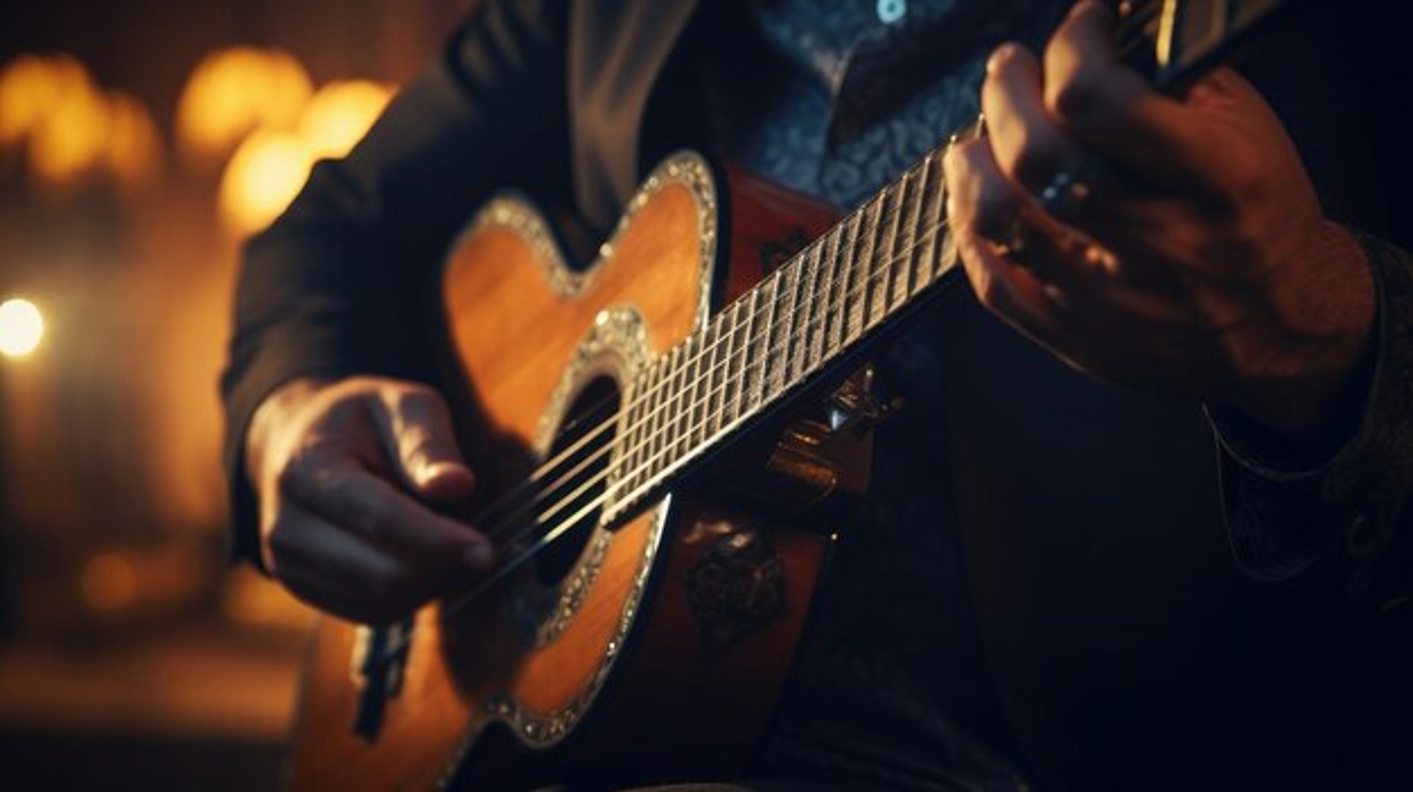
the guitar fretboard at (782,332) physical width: 2.4 in
